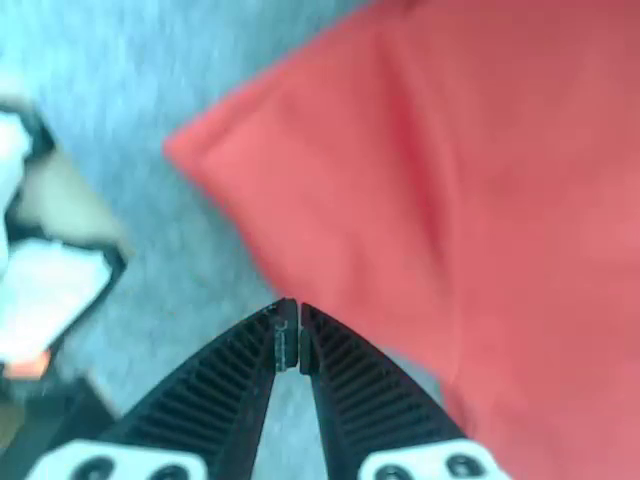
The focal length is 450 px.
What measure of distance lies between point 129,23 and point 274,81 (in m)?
0.05

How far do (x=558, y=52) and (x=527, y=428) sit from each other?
0.16 metres

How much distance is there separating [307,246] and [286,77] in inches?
2.31

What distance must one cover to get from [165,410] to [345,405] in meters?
0.04

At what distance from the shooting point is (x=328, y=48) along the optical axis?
14.2 centimetres

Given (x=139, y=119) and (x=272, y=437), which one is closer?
(x=139, y=119)

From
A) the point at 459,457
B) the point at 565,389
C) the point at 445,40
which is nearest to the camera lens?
the point at 459,457

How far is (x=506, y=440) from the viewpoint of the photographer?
0.700ft

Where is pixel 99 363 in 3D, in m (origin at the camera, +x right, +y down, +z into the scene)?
(-0.101, 0.060, 0.215)

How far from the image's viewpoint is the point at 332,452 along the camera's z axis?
85mm

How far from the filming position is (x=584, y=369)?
0.20 metres

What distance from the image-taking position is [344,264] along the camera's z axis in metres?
0.17

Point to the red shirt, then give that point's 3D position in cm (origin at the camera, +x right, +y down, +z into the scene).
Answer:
(480, 199), at (6.3, -1.4, 17.4)

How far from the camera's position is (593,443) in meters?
0.22

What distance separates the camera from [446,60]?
148mm

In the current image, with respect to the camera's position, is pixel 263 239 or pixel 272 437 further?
pixel 272 437

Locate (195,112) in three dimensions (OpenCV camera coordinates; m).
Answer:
(-0.040, -0.041, 0.153)

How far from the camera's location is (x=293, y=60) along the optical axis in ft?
0.47
